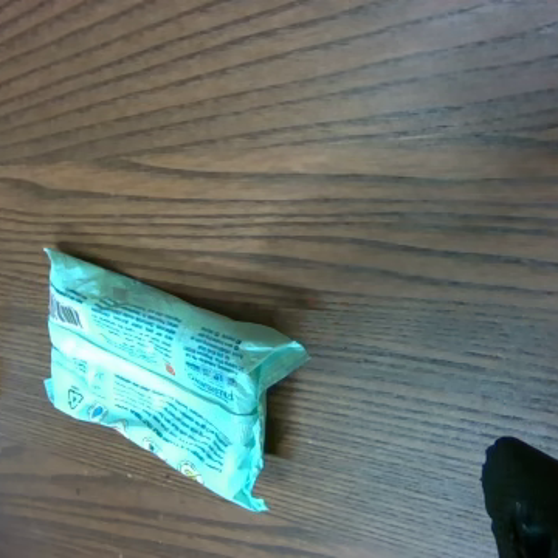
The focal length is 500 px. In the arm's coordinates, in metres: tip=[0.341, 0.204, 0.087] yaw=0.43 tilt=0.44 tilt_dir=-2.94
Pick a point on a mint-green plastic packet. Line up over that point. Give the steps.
Mint-green plastic packet: pixel (165, 371)
Going straight down, the gripper lands at: (360, 297)
Error right in the picture ≈ -0.069 m
Error up in the picture ≈ -0.035 m
Picture right, in the arm's axes = (cos(yaw), sin(yaw)) = (cos(0.43), sin(0.43)) = (0.909, 0.417)
Picture up, in the arm's axes = (-sin(yaw), cos(yaw)) = (-0.417, 0.909)
Move = error right · picture right + error up · picture up = -0.069 · (0.909, 0.417) + (-0.035) · (-0.417, 0.909) = (-0.048, -0.061) m
New position = tip + move = (0.341, 0.204) + (-0.048, -0.061) = (0.293, 0.143) m
Distance to move = √((-0.048)² + (-0.061)²) = 0.078 m
Lined up already (within 0.02 m)? 0.078 ≥ 0.02, so no
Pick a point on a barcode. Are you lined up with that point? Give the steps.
Barcode: pixel (61, 312)
Going straight down, the gripper lands at: (360, 297)
Error right in the picture ≈ -0.122 m
Error up in the picture ≈ -0.020 m
Picture right, in the arm's axes = (cos(yaw), sin(yaw)) = (cos(0.43), sin(0.43)) = (0.909, 0.417)
Picture up, in the arm's axes = (-sin(yaw), cos(yaw)) = (-0.417, 0.909)
Move = error right · picture right + error up · picture up = -0.122 · (0.909, 0.417) + (-0.020) · (-0.417, 0.909) = (-0.103, -0.069) m
New position = tip + move = (0.341, 0.204) + (-0.103, -0.069) = (0.238, 0.135) m
Distance to move = √((-0.103)² + (-0.069)²) = 0.124 m
Lined up (within 0.02 m)? 0.124 ≥ 0.02, so no
